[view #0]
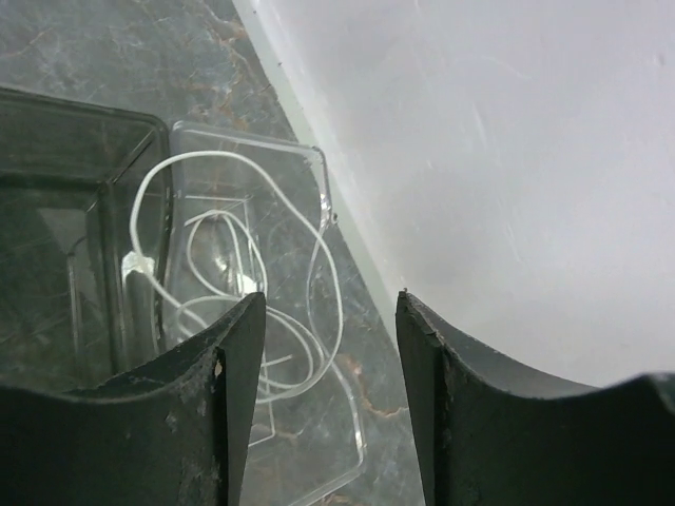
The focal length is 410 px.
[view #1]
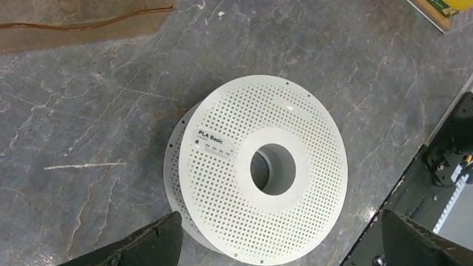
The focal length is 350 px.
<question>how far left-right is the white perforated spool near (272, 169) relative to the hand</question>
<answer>0.012 m left</answer>
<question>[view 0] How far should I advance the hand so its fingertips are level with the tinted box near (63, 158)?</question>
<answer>0.058 m</answer>
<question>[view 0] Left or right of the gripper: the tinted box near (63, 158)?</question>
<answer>left</answer>
